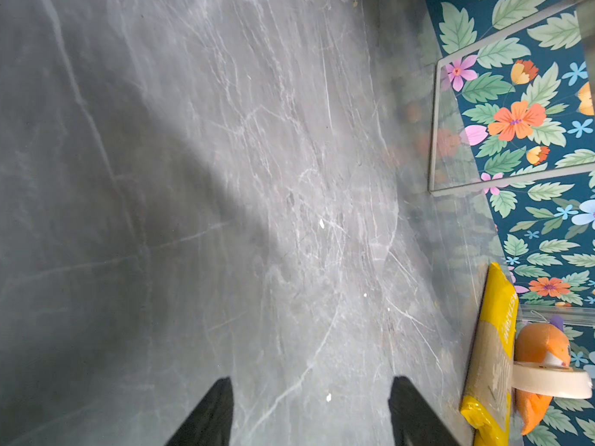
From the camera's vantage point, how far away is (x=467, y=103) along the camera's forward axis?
507 millimetres

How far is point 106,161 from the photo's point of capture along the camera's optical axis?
0.363 ft

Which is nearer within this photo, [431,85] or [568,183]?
[431,85]

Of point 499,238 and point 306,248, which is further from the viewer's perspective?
point 499,238

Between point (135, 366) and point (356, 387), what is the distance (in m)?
0.151

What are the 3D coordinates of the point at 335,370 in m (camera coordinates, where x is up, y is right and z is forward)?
(-0.091, 0.026, 0.188)

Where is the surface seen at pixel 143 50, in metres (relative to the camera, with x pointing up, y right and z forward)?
(0.066, -0.063, 0.124)

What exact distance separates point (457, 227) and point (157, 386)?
16.48 inches

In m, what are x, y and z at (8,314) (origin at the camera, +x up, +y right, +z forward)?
(-0.025, -0.084, 0.089)

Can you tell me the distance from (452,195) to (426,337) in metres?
0.213

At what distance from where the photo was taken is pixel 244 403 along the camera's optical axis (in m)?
0.139

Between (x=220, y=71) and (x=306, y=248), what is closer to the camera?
(x=220, y=71)

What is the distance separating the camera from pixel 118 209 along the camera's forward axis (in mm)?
111

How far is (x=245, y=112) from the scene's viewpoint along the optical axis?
0.519 ft

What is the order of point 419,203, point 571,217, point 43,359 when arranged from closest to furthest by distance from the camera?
point 43,359 < point 419,203 < point 571,217

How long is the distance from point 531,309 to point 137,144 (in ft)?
3.462

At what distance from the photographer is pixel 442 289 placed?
0.343 m

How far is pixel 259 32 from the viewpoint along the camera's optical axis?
171 millimetres

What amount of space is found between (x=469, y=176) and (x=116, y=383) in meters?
0.546

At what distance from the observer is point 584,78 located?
16.38 inches

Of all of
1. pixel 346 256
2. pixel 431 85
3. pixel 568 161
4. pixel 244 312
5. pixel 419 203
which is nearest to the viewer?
pixel 244 312

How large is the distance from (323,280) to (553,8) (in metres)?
0.391

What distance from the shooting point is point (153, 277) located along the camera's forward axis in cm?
11.7
